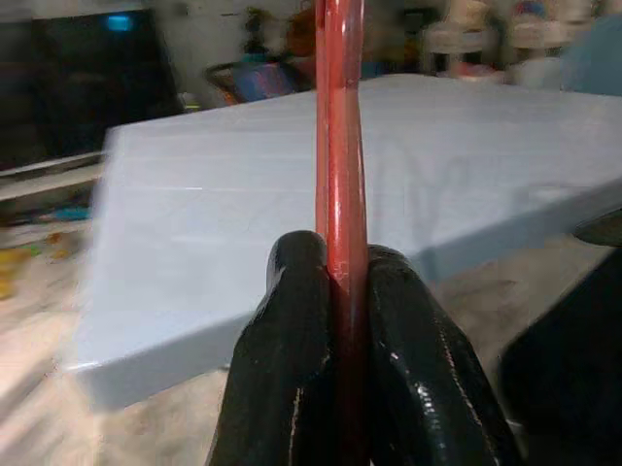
Which sits in front relative to the camera, the point at <261, 116> or the point at <556, 211>? Format: JSON
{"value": "point at <556, 211>"}
Report the depth value at the point at <121, 278>. Give it in metres. Roughly is fine. Format: JSON
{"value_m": 0.32}
Estimate the distance from the camera to the point at <201, 306>. Give it in metres. Roughly is fine. Format: JSON
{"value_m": 0.27}
How far off is the point at <134, 297> from whoever took this picture, in metres? Roughly is fine. Format: JSON
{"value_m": 0.29}
In terms of distance to the camera, which is greater: the point at <351, 278> or the point at <489, 184>? Format: JSON
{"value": "point at <489, 184>"}
